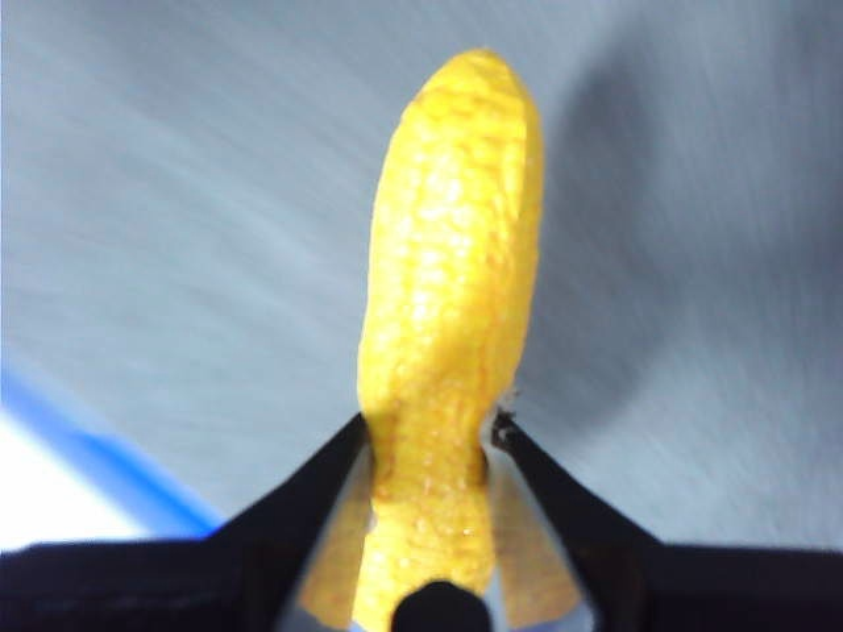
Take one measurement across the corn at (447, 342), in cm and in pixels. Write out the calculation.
Real size ≈ 3.2 cm
Edge pixels: (363, 334), (521, 350)
Size in pixels = √((521 − 363)² + (350 − 334)²) = 159 px
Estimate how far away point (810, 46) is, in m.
0.177
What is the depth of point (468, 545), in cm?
11.8
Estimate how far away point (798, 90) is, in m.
0.180
